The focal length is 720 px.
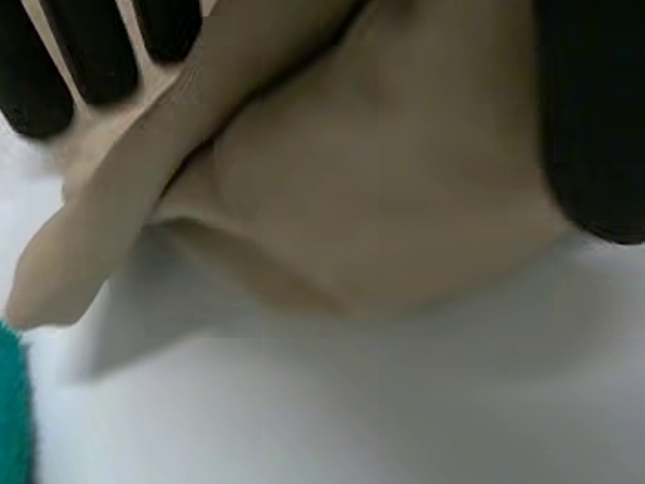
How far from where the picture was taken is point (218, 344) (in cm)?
20.1

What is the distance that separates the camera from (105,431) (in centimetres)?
20.7

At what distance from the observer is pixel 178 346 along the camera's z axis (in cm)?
21.0

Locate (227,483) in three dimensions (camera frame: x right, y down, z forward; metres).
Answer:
(-0.023, 0.057, 0.173)

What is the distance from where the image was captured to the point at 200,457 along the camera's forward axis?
18.2 cm

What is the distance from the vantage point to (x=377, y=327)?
17.7 cm

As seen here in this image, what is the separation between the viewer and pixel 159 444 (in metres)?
0.19

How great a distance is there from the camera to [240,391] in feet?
0.61

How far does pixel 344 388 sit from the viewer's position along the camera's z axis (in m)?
0.17

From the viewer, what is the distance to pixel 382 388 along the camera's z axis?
0.550ft
